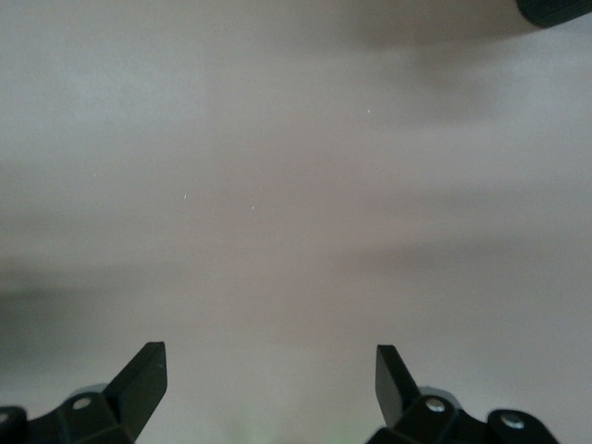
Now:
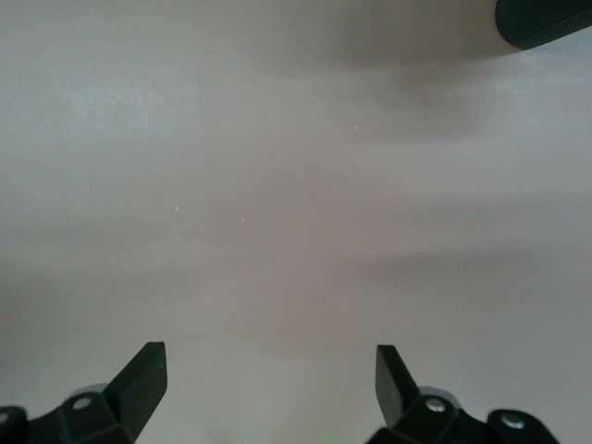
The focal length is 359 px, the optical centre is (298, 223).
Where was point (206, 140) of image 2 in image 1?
[215, 125]
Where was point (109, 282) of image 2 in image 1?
[116, 272]
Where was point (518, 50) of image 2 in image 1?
[539, 28]
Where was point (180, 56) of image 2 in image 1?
[188, 38]
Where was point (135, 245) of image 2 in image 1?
[143, 234]
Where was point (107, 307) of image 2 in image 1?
[115, 297]
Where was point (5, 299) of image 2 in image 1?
[10, 289]
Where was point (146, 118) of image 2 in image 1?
[153, 103]
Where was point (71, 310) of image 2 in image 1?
[78, 300]
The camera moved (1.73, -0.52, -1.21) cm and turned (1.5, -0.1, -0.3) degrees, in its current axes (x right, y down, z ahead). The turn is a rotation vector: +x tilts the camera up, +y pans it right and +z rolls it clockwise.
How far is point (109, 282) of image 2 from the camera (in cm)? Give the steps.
In image 1: (116, 272)
Lens distortion: small
Without the rotation = (116, 272) rotated by (-1.5, 0.1, 0.3) degrees = (116, 281)
Disparity in x = 116 − 109 = 7 px, too small to triangulate
Depth by eye ≈ 55.8 cm
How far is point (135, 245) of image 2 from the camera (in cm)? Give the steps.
In image 1: (143, 234)
Lens distortion: small
Without the rotation = (143, 234) rotated by (-1.5, 0.1, 0.3) degrees = (143, 243)
Disparity in x = 143 − 135 = 8 px, too small to triangulate
Depth by eye ≈ 54.4 cm
